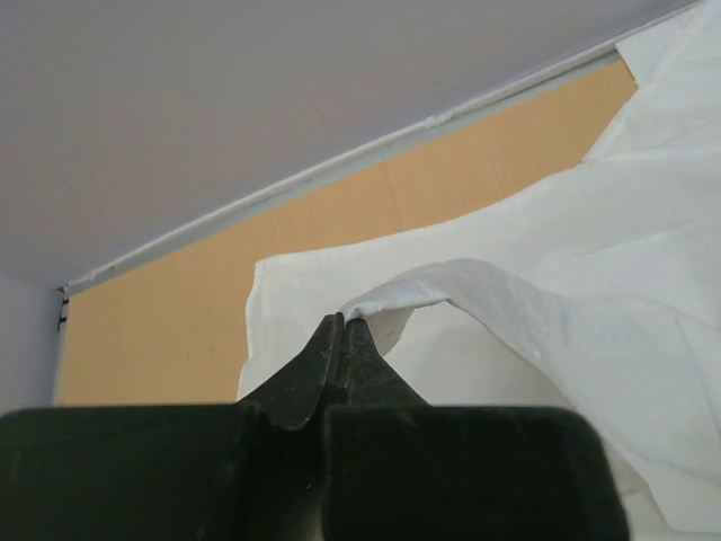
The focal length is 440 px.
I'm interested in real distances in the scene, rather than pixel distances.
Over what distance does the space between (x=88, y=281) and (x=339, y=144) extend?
0.435 m

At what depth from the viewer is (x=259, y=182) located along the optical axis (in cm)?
55.7

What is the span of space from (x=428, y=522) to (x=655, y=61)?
0.534 m

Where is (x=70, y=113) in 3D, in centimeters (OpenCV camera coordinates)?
(-28.1, -15.7, 41.8)

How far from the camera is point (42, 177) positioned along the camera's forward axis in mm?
481

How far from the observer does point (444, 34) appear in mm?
423

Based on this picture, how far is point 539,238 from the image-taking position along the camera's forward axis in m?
0.399

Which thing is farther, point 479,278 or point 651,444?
point 479,278

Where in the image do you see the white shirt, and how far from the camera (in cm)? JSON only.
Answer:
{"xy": [541, 282], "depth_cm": 38.2}

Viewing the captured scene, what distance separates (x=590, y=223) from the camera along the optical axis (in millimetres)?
386

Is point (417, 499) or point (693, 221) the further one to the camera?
point (693, 221)

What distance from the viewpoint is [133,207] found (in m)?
0.555

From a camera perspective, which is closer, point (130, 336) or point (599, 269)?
point (599, 269)

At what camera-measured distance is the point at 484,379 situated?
1.211 feet

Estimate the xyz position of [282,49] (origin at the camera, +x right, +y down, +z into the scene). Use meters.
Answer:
(-0.075, -0.211, 0.405)

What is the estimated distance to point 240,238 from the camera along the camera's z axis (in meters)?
0.549

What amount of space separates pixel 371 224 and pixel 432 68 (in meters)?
0.174

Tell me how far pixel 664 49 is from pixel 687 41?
19 millimetres
